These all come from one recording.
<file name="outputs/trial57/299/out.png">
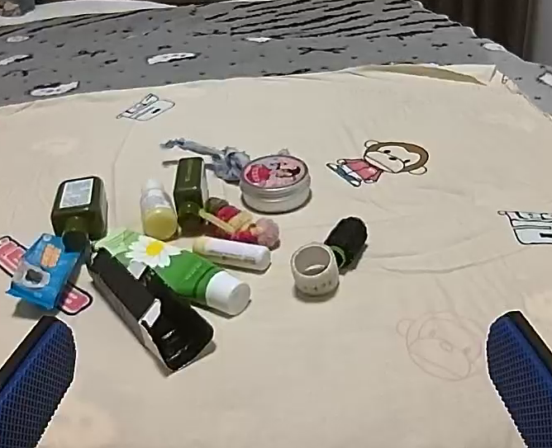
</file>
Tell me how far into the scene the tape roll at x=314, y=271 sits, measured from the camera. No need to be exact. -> That's 38 centimeters.
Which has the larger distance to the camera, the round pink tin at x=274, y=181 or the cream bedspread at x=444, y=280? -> I'd go with the round pink tin.
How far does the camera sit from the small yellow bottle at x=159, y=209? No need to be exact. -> Looks like 44 centimeters.
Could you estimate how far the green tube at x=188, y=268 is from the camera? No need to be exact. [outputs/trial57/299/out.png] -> I'd estimate 39 centimeters.
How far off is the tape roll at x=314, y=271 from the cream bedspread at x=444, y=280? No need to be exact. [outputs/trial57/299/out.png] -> About 10 centimeters, straight-line.
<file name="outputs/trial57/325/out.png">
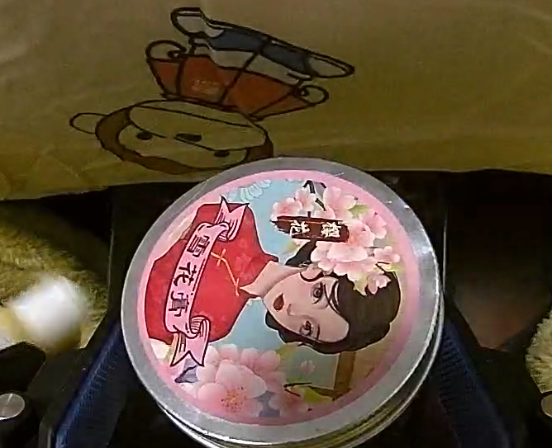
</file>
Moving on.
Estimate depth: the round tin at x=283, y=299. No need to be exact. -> That's 10 centimeters.
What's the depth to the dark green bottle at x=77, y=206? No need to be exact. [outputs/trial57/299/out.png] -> 43 centimeters or so.
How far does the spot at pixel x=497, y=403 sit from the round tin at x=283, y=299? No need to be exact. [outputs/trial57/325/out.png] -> 4 centimeters
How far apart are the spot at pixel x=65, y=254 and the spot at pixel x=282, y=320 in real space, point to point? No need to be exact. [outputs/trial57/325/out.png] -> They're about 36 centimeters apart.
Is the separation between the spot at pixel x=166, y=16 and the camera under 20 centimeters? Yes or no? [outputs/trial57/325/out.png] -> Yes.
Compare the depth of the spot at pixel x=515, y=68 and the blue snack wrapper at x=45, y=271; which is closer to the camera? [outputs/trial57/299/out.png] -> The closer one is the blue snack wrapper at x=45, y=271.
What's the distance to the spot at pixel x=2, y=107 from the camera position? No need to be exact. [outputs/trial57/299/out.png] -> Roughly 73 centimeters from the viewpoint.
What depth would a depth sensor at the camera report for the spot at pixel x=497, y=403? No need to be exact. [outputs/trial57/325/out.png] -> 8 centimeters from the camera.
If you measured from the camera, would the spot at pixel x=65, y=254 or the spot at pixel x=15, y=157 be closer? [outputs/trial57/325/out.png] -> The spot at pixel x=15, y=157 is nearer the lens.
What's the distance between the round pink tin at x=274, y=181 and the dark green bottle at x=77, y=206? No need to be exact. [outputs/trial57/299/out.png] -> Estimated: 18 centimeters.
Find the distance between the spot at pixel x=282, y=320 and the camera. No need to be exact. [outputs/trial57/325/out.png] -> Somewhere near 10 centimeters.
